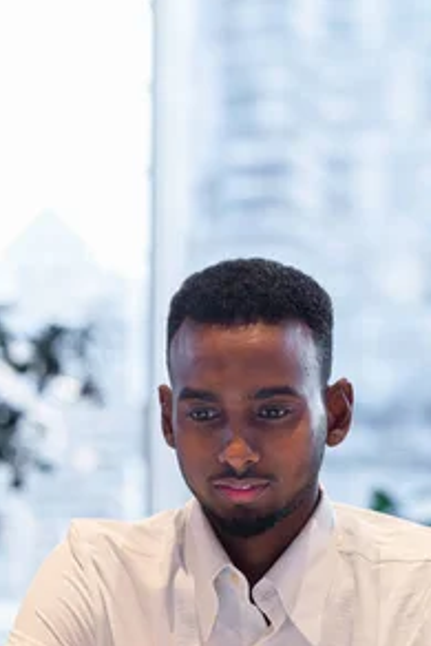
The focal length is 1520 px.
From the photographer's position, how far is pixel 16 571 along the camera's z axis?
455cm

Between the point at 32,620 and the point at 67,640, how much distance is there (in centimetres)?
5

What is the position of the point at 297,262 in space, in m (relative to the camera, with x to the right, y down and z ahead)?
(0.24, -0.18, 4.44)

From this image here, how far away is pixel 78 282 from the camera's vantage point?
15.1ft

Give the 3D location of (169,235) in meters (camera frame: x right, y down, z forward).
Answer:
(-0.14, -0.26, 4.53)

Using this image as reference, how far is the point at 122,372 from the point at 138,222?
0.45m

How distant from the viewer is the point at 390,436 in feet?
14.1

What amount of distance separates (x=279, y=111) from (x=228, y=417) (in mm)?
2945

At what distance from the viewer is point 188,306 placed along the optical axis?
175cm

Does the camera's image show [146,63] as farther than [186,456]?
Yes

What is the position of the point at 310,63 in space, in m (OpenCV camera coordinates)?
(0.28, -0.75, 4.48)

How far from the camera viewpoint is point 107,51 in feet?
15.3

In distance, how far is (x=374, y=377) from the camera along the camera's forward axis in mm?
4324

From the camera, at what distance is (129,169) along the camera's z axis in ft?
15.2

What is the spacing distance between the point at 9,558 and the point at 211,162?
133cm

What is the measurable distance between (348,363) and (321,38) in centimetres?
95

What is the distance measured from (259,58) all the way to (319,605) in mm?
2979

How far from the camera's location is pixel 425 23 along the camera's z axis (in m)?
4.43

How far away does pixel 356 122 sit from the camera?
4.43 m

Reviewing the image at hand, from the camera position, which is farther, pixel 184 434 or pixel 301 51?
pixel 301 51
